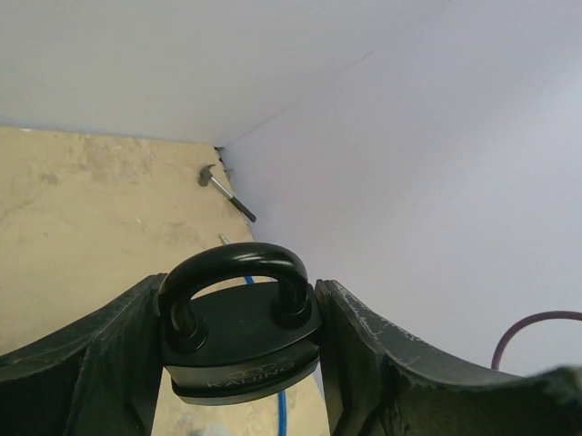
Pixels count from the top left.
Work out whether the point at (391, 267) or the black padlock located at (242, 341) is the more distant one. point at (391, 267)
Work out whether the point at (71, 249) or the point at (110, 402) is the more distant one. point at (71, 249)
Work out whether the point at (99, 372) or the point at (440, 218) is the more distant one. point at (440, 218)
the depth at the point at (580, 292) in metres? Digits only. 0.659
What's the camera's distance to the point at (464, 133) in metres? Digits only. 0.704
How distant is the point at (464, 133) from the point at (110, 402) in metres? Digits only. 0.734
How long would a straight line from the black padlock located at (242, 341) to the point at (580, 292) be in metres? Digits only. 0.732
